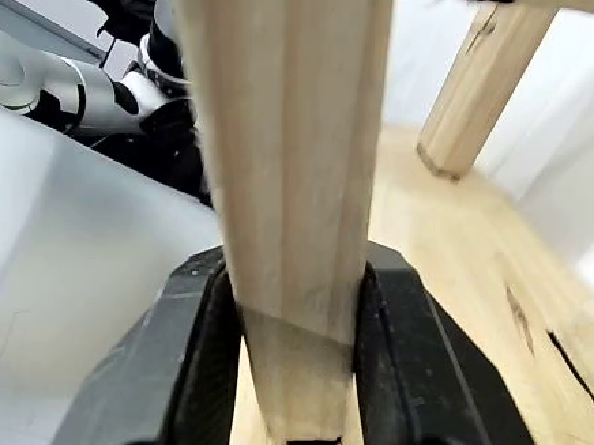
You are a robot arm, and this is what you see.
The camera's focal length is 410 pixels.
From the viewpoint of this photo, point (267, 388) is 8.9 cm away.
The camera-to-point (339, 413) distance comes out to 9.4 cm.
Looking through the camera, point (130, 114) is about 40.2 cm away.
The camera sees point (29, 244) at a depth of 21.3 cm.
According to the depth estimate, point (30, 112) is 32.5 cm from the camera.
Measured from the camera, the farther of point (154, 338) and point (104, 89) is point (104, 89).
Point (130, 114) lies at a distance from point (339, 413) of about 38.4 cm.
